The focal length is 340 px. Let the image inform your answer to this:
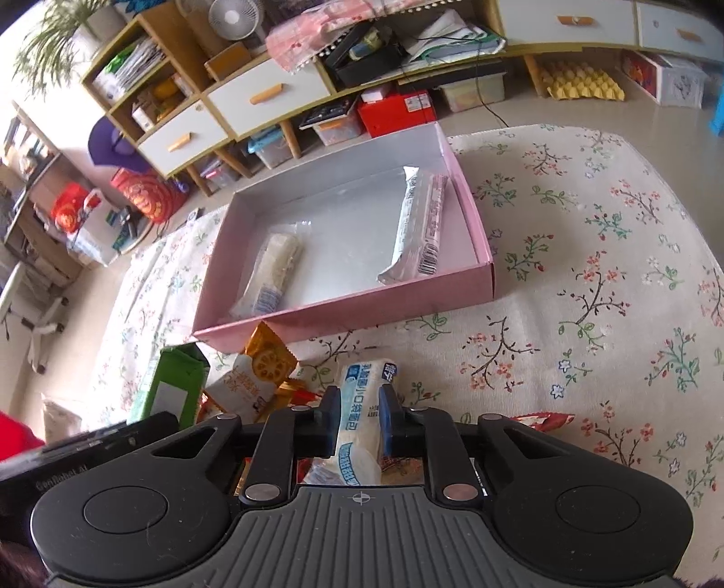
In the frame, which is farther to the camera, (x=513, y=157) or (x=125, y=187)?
(x=125, y=187)

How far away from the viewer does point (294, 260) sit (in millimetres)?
336

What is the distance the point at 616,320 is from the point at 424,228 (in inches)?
6.46

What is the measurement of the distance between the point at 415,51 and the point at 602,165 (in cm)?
78.0

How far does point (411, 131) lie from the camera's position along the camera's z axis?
12.47 inches

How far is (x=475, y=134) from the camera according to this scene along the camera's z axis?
0.344m

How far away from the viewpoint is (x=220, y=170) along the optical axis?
1.171 meters

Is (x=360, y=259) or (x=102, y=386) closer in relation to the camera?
(x=360, y=259)

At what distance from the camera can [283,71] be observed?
800mm

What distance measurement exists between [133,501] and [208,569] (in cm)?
2.3

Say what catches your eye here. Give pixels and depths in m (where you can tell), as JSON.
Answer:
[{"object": "white-and-blue bread packet", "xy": [362, 425]}, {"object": "long white packet", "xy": [419, 230], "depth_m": 0.257}, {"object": "pink box", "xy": [353, 316], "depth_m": 0.252}, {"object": "clear bread packet", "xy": [274, 271]}, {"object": "floral tablecloth", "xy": [588, 316], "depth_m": 0.202}]

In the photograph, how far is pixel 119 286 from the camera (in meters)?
1.328

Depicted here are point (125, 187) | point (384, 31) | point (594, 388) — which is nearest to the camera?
point (594, 388)

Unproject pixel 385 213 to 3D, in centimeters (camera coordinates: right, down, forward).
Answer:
(2.3, -9.8, 32.5)

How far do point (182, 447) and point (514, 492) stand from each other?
0.078 metres

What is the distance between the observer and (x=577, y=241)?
23.2 centimetres

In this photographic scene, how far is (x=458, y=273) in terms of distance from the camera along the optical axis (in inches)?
8.32

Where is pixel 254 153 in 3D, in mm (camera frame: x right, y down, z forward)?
(-415, -611, 1149)
